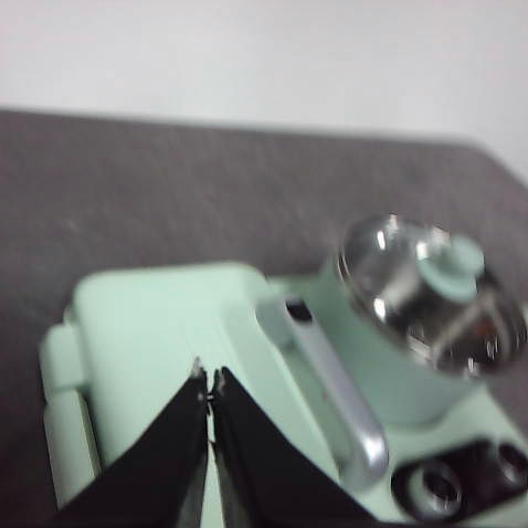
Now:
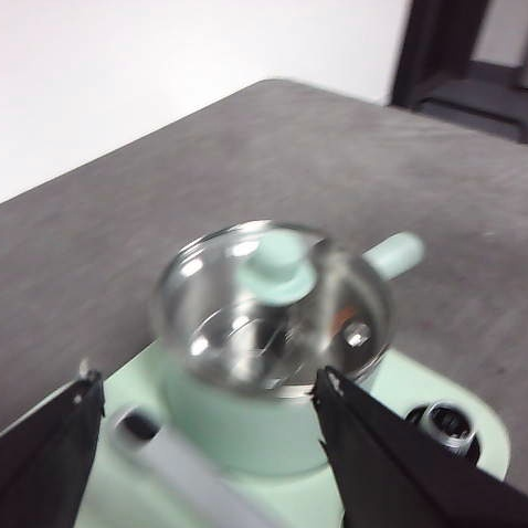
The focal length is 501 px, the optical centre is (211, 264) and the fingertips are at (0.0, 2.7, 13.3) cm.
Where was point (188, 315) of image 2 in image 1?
[359, 267]
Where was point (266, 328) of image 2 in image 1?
[413, 303]
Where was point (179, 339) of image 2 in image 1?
[352, 277]
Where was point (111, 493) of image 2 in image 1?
[253, 343]
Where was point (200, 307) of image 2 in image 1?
[372, 266]
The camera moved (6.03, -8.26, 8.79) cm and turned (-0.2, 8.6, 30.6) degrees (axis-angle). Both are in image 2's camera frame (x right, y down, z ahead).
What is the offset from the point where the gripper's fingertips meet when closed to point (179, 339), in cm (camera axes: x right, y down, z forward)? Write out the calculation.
In image 1: (352, 277)
Lens distortion: small
Without the rotation = (352, 277) rotated by (0.2, -8.6, -30.6) degrees = (264, 223)
Parallax in y = 223 - 339 = -116 px
Pixels from centre = 223 - 264 = -41 px
Depth = (focal length * move down - pixels from centre * move ahead) / parallax = (501 * (-8.26) - (-41) * 8.79) / (-116) = (-4138.26 - (-360.39)) / (-116) = -3777.87 / (-116) = 32.6 cm
Right of the camera = (x - centre x) * depth / focal length = (179 - 211) * 32.6 / 501 = -2.1 cm
Down from the camera = (y - centre y) * depth / focal length = (339 - 264) * 32.6 / 501 = 4.9 cm
From the fingertips = (right, down, depth) - fingertips = (-2.1, 4.9, 32.6) - (0.0, 2.7, 13.3) = (-2.1, 2.2, 19.3) cm
Between the fingers? no
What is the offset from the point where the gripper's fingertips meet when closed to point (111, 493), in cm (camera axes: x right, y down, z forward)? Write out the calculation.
In image 1: (253, 343)
Lens distortion: small
Without the rotation = (253, 343) rotated by (0.2, -8.6, -30.6) degrees = (215, 328)
Parallax in y = 328 - 493 = -165 px
Pixels from centre = 328 - 264 = 64 px
Depth = (focal length * move down - pixels from centre * move ahead) / parallax = (501 * (-8.26) - 64 * 8.79) / (-165) = (-4138.26 - 562.56) / (-165) = -4700.82 / (-165) = 28.5 cm
Right of the camera = (x - centre x) * depth / focal length = (111 - 211) * 28.5 / 501 = -5.7 cm
Down from the camera = (y - centre y) * depth / focal length = (493 - 264) * 28.5 / 501 = 13.0 cm
From the fingertips = (right, down, depth) - fingertips = (-5.7, 13.0, 28.5) - (0.0, 2.7, 13.3) = (-5.7, 10.3, 15.2) cm
Between the fingers? no
